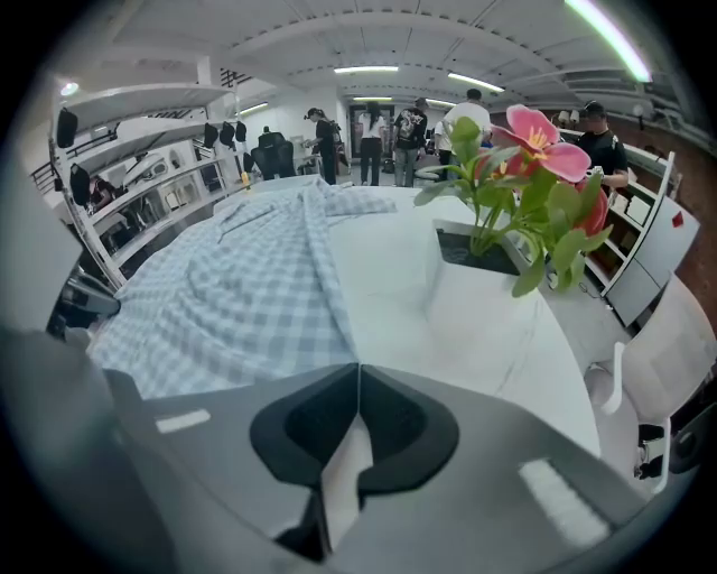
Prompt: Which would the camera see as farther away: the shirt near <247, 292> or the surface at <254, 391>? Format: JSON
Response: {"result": "shirt near <247, 292>"}

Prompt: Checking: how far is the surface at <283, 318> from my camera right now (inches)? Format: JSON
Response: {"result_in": 5.8}

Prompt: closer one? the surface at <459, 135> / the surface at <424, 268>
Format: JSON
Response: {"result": "surface at <459, 135>"}

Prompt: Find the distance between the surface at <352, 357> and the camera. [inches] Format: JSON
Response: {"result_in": 5.0}

